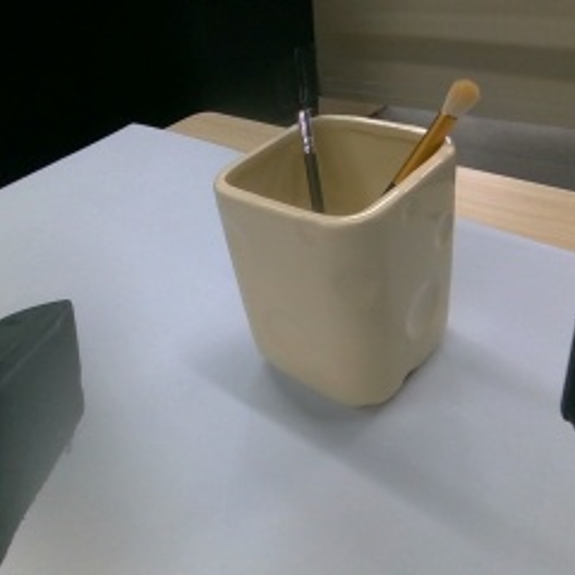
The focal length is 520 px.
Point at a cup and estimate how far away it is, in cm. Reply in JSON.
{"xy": [343, 276], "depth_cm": 19.2}
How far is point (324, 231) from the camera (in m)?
0.182
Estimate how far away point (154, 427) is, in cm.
26.3
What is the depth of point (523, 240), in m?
0.326
